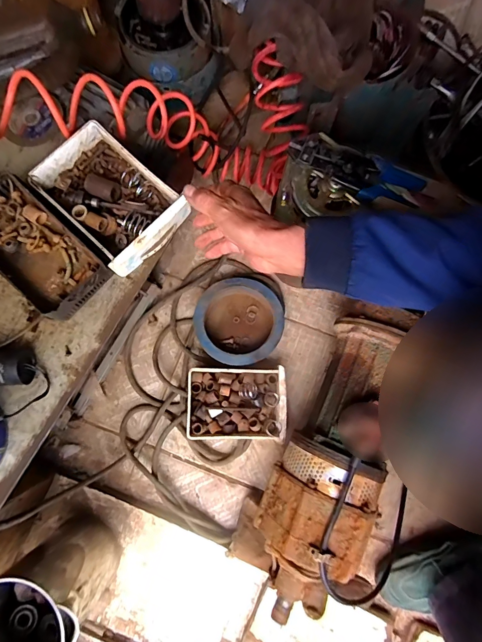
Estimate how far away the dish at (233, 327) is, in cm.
66.9
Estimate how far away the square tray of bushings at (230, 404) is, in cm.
63.7
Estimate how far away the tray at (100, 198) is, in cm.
47.8
